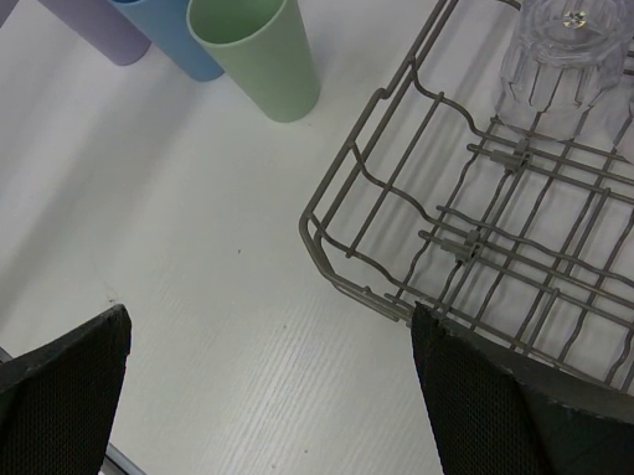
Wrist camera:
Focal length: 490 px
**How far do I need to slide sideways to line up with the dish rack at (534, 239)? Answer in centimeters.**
Close to 19.4cm right.

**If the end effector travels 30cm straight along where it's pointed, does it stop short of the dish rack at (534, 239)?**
No

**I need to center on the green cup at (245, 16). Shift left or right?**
Easy: left.

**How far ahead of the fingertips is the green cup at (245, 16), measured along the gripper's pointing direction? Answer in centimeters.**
That'd be 34.5cm.

